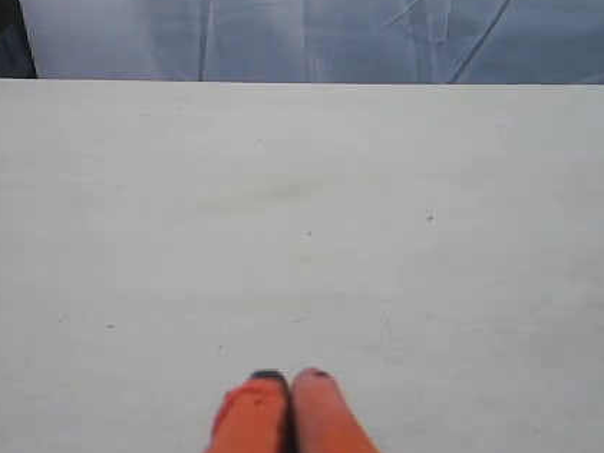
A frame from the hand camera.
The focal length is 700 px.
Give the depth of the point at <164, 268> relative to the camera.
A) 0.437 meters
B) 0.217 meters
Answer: A)
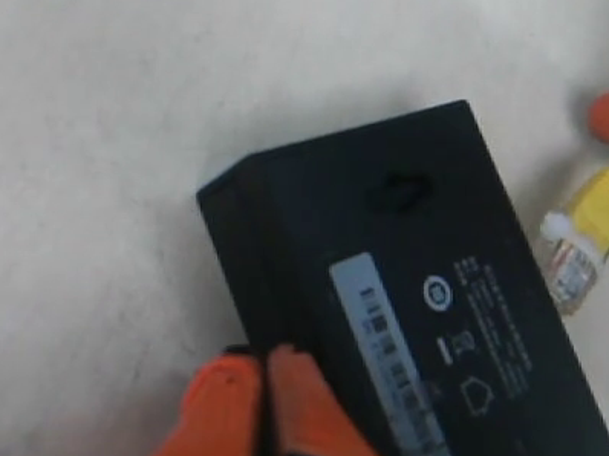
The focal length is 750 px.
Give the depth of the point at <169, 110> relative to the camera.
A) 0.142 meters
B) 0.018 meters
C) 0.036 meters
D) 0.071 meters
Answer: A)
